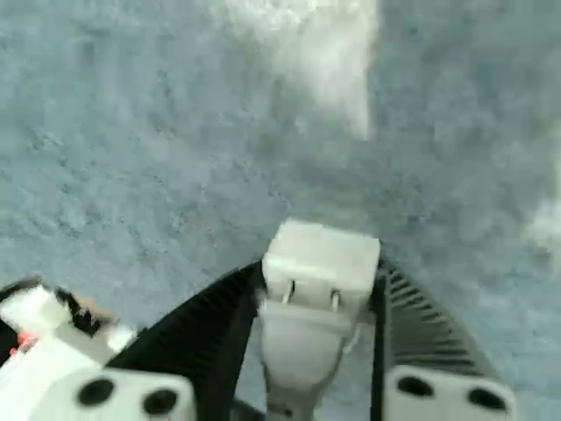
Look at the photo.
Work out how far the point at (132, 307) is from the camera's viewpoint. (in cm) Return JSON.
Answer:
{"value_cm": 19.4}
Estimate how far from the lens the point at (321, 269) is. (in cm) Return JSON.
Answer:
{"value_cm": 9.9}
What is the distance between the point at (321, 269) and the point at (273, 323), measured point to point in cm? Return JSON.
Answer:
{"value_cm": 2.0}
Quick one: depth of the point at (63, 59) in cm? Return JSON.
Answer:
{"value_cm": 9.7}
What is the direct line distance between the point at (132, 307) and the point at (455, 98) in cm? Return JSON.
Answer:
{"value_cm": 17.6}
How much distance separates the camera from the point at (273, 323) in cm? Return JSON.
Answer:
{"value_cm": 10.5}
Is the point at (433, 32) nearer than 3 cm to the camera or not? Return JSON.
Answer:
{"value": false}
